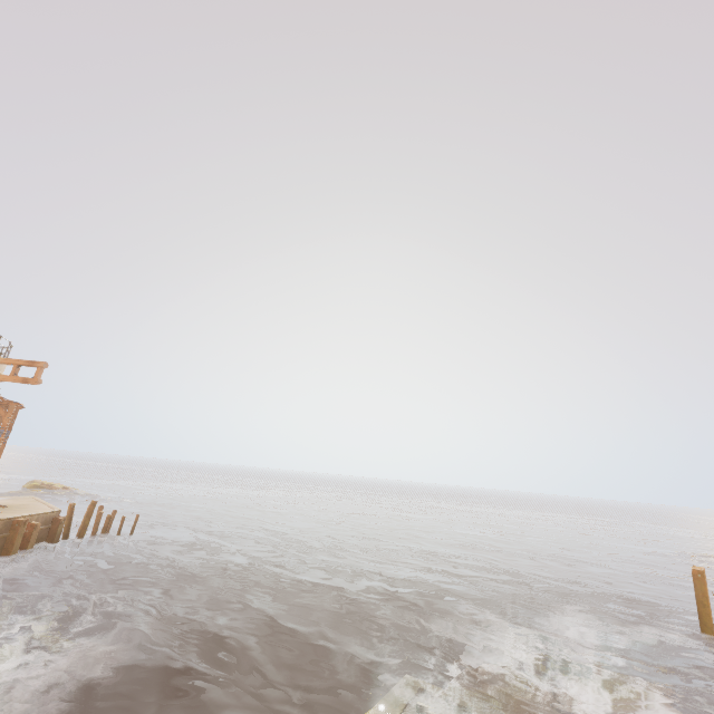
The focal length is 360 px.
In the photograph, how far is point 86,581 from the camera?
51.8 ft

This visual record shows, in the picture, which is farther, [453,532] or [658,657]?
[453,532]

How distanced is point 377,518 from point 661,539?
46.2m

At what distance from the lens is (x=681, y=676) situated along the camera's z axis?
39.6 ft

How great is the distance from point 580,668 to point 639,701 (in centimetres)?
281

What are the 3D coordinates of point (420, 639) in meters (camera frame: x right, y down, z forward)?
(2.31, 10.35, 13.06)

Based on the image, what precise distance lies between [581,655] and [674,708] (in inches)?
165

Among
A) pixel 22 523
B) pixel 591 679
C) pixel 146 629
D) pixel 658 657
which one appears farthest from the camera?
pixel 22 523

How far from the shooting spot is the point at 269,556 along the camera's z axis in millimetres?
23297

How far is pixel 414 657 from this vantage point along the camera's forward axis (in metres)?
11.7

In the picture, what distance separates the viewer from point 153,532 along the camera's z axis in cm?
2722

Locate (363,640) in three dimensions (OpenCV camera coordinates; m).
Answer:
(0.22, 9.99, 12.56)

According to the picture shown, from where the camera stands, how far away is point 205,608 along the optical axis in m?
14.1

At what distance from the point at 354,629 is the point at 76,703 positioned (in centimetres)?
866

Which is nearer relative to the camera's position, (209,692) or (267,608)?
(209,692)

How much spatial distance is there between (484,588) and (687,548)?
4824 cm

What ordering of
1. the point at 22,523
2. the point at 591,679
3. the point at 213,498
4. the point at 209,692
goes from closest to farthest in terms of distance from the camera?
the point at 209,692 < the point at 591,679 < the point at 22,523 < the point at 213,498

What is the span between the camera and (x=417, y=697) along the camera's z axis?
8250 millimetres

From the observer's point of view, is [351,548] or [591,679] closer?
[591,679]

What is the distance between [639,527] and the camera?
7900cm

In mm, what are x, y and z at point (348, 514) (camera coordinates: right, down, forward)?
(-1198, 22607, 51125)

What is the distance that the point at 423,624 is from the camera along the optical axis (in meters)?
14.5

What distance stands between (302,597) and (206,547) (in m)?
11.2
